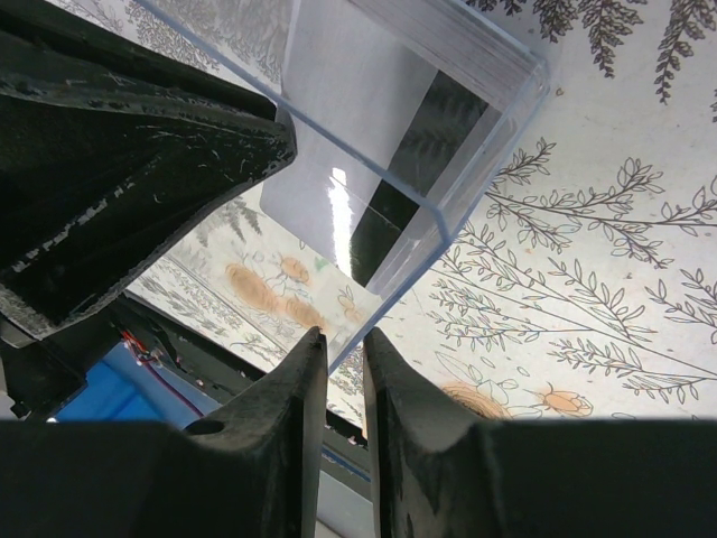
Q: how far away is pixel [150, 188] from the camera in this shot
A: roughly 0.119m
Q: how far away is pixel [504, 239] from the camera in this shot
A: roughly 0.161m
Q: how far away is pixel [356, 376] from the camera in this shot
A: roughly 0.296m
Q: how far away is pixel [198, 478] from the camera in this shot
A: roughly 0.042m
